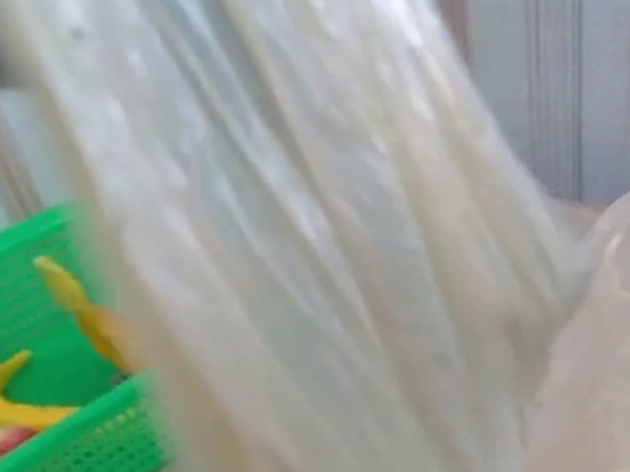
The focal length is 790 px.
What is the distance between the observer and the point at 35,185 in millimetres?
722

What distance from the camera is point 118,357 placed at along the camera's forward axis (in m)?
0.55

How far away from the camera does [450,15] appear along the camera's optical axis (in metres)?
0.75

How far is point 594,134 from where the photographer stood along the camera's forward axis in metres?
0.73

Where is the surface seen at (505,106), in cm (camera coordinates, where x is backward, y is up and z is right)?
(-77.0, 12.4, 18.5)

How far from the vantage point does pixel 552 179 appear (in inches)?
30.76

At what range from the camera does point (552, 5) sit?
0.70 meters

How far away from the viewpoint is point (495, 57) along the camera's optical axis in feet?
2.46

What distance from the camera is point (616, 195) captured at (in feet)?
2.47

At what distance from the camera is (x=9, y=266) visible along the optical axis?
2.121 ft
